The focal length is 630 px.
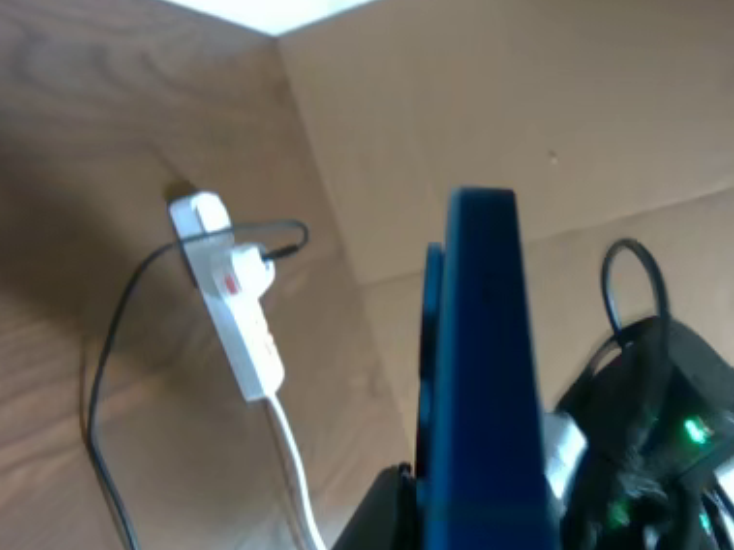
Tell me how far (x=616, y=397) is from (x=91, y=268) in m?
0.394

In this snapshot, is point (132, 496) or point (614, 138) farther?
point (614, 138)

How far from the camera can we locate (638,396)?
0.840ft

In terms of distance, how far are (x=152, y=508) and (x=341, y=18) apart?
2.406 feet

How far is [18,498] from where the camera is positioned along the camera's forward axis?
391mm

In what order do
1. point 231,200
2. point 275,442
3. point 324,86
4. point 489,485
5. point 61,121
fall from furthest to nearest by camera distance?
point 324,86
point 231,200
point 275,442
point 61,121
point 489,485

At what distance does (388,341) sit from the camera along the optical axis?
108.4 cm

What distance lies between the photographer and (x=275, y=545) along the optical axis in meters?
0.628

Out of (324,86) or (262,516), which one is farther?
(324,86)

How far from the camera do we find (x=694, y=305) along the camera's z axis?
35.08 inches

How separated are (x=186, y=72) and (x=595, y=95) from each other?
0.537 m

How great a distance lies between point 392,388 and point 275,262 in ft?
1.317

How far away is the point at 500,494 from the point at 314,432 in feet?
2.390

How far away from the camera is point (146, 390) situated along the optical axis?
51.9 centimetres

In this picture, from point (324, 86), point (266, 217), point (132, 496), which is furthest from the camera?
point (324, 86)

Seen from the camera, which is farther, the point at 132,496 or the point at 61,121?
the point at 61,121

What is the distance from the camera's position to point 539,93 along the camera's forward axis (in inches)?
34.77

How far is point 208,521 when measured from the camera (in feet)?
1.779

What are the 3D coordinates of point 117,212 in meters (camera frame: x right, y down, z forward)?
(-0.200, -0.051, 0.546)

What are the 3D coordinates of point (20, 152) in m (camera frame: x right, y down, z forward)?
(-0.234, -0.084, 0.466)

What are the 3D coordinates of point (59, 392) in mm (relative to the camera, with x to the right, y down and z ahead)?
(-198, 77, 440)

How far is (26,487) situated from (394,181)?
2.274 ft

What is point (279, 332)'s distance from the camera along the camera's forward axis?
2.489 ft
